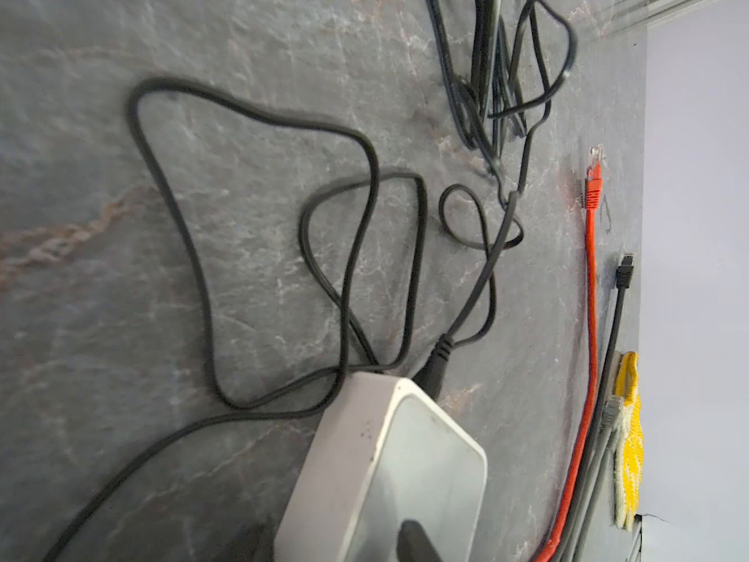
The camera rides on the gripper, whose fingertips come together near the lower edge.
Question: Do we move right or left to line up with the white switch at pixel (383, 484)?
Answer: right

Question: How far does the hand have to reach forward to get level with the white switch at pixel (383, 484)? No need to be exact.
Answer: ~1 centimetre

